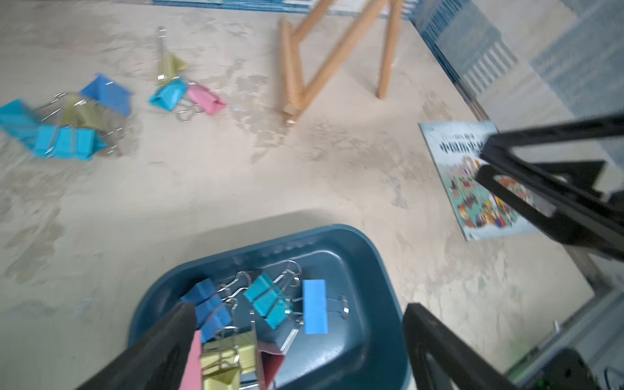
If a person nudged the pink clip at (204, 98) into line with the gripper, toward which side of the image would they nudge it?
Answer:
right
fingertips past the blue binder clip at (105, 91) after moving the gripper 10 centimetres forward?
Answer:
nope
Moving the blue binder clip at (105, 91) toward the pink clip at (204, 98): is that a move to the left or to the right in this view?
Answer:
right
